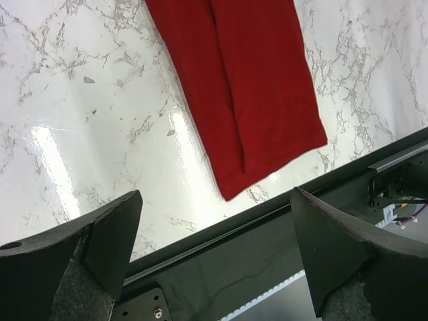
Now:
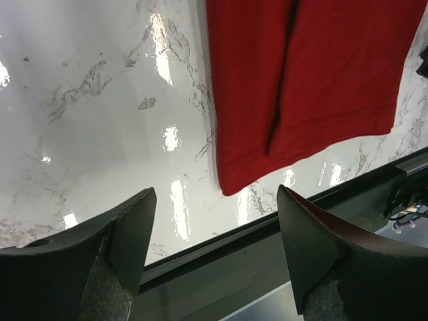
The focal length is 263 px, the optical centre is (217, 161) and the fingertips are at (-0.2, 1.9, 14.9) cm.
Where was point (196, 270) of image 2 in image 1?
[218, 246]
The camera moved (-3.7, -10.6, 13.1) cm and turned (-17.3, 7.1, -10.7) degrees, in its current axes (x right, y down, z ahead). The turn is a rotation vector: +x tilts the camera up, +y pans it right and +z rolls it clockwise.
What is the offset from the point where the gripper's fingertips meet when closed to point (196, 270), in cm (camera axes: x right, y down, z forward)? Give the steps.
In image 1: (218, 246)
Lens distortion: small
Without the rotation = (218, 246) rotated by (17.3, -7.1, 10.7) degrees = (178, 160)
Disparity in y = 160 - 270 = -110 px
Pixels from centre = 160 - 161 = -1 px
Depth = (focal length · move down - pixels from centre · move ahead) / disparity = (263 · (-10.6) - (-1) · 13.1) / (-110) = (-2787.8 - (-13.1)) / (-110) = -2774.7 / (-110) = 25.2 cm
Right of the camera = (x - centre x) · depth / focal length = (196 - 217) · 25.2 / 263 = -2.0 cm
Down from the camera = (y - centre y) · depth / focal length = (270 - 161) · 25.2 / 263 = 10.4 cm
Offset = (right, down, depth) - fingertips = (-2.0, 10.4, 25.2) - (-0.2, 1.9, 14.9) = (-1.8, 8.5, 10.3) cm
Is that point where the fingertips would close? no
